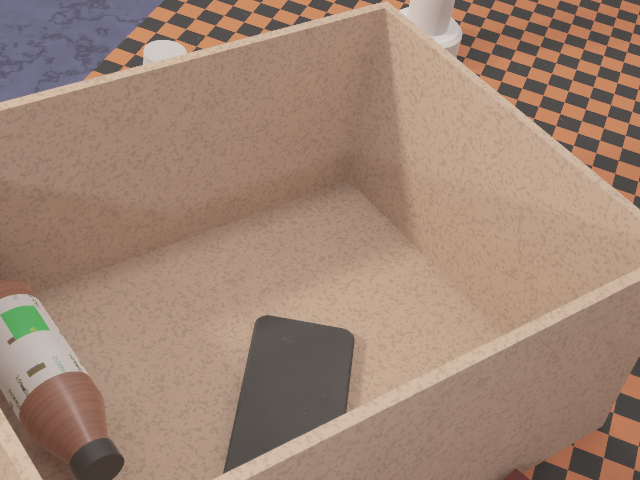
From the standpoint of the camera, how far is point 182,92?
72.8 cm

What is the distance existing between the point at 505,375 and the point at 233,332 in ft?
0.794

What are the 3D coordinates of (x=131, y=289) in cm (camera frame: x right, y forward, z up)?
(-13.7, 78.5, -3.6)

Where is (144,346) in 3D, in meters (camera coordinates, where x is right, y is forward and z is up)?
(-0.121, 0.748, -0.074)

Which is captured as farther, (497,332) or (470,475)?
(497,332)

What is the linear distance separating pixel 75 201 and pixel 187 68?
119mm

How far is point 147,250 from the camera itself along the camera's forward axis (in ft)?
2.664

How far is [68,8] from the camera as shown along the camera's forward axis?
8.179 feet

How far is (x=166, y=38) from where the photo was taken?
3.382ft

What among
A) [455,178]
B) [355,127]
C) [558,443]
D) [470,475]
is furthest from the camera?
[355,127]

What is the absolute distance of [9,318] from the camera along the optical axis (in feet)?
2.247

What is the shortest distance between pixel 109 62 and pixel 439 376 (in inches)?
22.11

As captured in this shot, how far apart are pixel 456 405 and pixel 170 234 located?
31.7 cm

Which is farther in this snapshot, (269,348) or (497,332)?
(497,332)

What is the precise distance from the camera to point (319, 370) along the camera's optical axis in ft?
2.440

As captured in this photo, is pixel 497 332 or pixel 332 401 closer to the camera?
pixel 332 401

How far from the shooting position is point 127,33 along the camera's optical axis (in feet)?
8.050

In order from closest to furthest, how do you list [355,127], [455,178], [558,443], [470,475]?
[470,475] → [558,443] → [455,178] → [355,127]

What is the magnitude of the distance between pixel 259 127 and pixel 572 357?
0.295 m

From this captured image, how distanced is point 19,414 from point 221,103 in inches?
9.91

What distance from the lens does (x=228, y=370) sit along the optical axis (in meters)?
0.743

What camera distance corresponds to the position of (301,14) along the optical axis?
1.096 m

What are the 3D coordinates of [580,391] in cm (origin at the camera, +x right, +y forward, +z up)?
(16.4, 68.1, -9.5)
